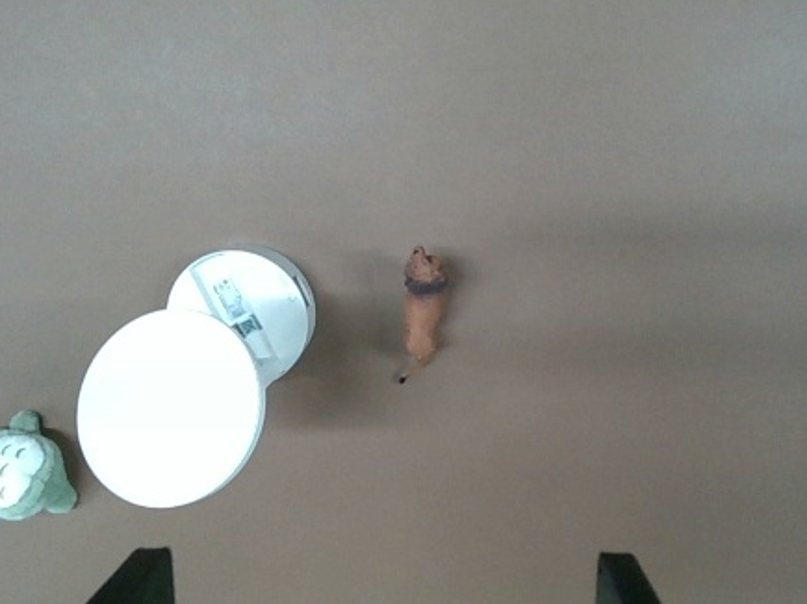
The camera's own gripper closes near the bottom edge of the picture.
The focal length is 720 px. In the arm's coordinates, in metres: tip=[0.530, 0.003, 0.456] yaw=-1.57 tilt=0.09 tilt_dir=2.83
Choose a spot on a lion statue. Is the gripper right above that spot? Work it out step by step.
Lion statue: pixel (423, 302)
Spot straight below the gripper: (433, 312)
Offset right in the picture ≈ -0.007 m
Offset up in the picture ≈ 0.009 m
Picture right, in the arm's axes = (cos(yaw), sin(yaw)) = (cos(-1.57), sin(-1.57)) = (0.001, -1.000)
Picture up, in the arm's axes = (-sin(yaw), cos(yaw)) = (1.000, 0.001)
Move = offset right · picture right + offset up · picture up = -0.007 · (0.001, -1.000) + 0.009 · (1.000, 0.001) = (0.009, 0.007) m
Target = tip + move = (0.530, 0.003) + (0.009, 0.007) = (0.539, 0.010) m
Distance to move = √(0.009² + 0.007²) = 0.011 m
Lined up (within 0.02 m)? 0.011 < 0.02, so yes
